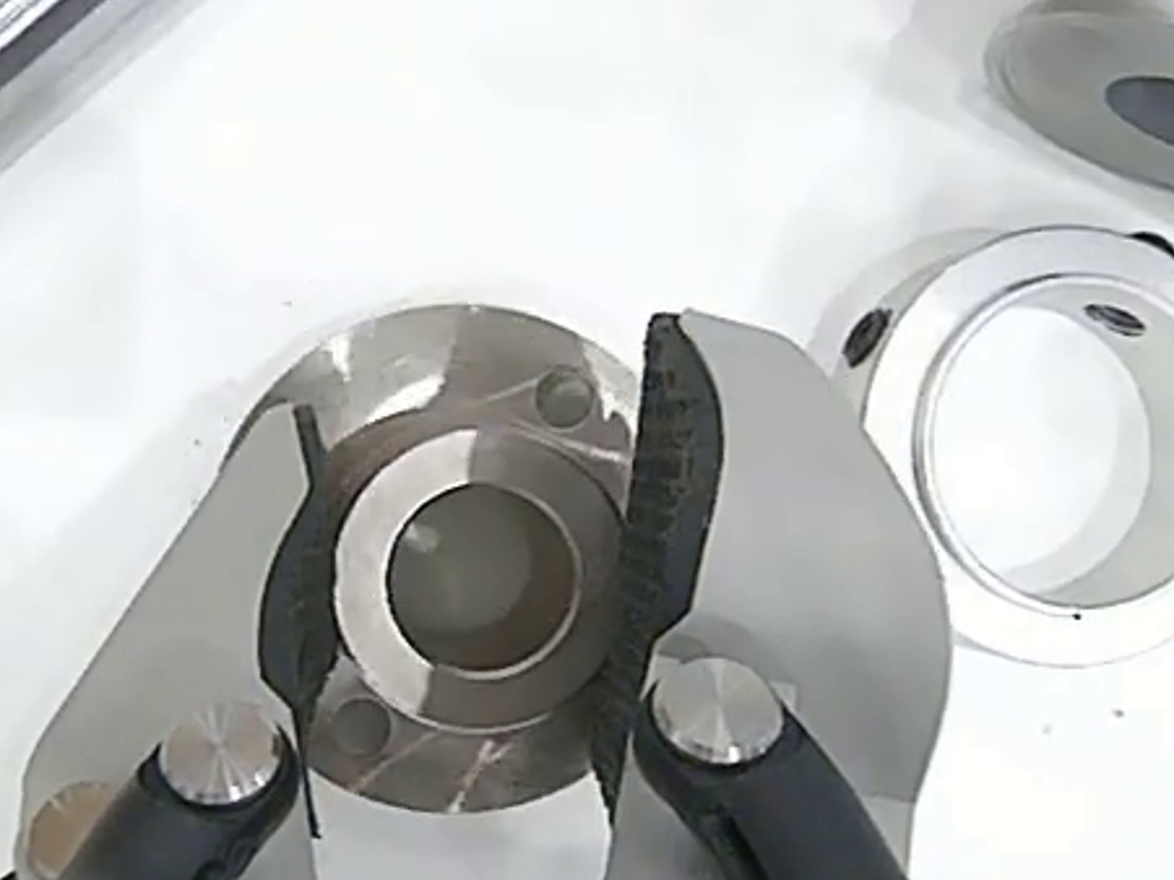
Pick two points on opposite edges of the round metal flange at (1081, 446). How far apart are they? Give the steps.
Physical size ≈ 5.0 cm
Opposite edges: (989, 242), (1167, 635)
Size in the image = √((1167 - 989)² + (635 - 242)²) = 431 px
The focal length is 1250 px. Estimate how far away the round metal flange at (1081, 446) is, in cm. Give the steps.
Depth = focal length · physical size / size in the image = 1250 · 5.0 / 431 = 14.5 cm
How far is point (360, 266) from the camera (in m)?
0.14
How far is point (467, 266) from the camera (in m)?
0.14
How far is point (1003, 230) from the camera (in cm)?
15.0
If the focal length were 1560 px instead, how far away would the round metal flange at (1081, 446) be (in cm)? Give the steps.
Depth = focal length · physical size / size in the image = 1560 · 5.0 / 431 = 18.1 cm
